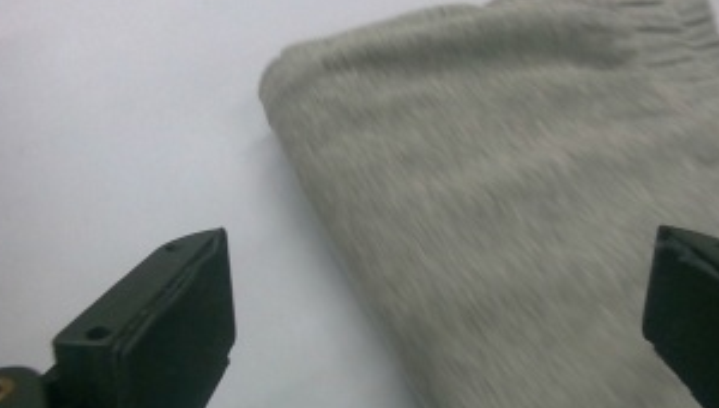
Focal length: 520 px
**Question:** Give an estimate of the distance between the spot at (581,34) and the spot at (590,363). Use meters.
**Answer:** The spot at (590,363) lies at a distance from the spot at (581,34) of about 0.145 m.

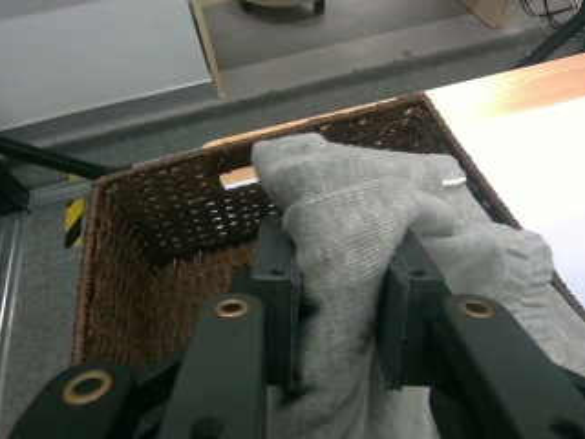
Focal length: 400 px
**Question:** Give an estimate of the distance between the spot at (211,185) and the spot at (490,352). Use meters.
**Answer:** The spot at (490,352) lies at a distance from the spot at (211,185) of about 0.284 m.

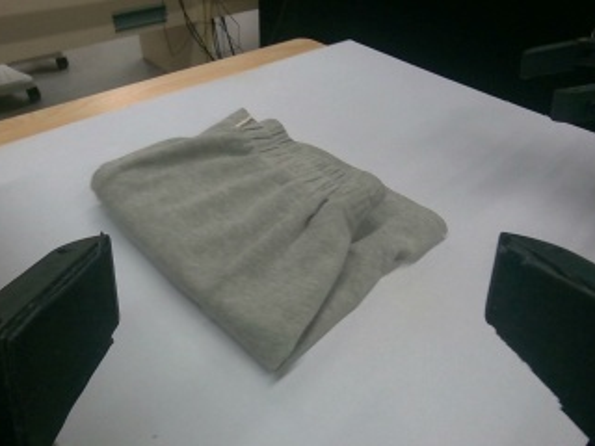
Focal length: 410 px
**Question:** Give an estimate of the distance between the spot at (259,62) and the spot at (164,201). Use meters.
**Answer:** The spot at (164,201) lies at a distance from the spot at (259,62) of about 0.416 m.

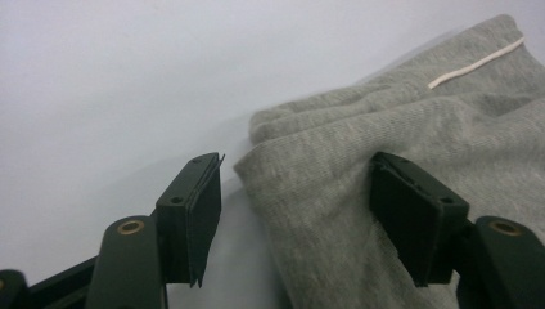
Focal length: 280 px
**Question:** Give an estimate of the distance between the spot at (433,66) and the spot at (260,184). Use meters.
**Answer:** The spot at (260,184) lies at a distance from the spot at (433,66) of about 0.140 m.

